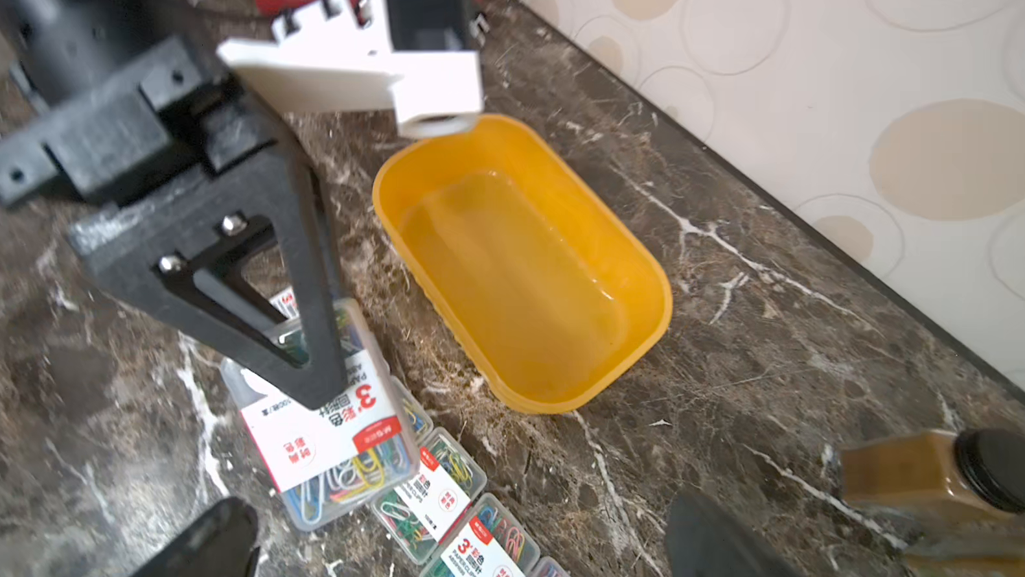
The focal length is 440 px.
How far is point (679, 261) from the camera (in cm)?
42.6
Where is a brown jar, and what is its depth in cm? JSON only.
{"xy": [950, 478], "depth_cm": 26.6}
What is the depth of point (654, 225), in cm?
44.4
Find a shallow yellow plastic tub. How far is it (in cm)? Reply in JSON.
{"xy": [544, 284], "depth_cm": 40.0}
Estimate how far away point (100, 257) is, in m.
0.12
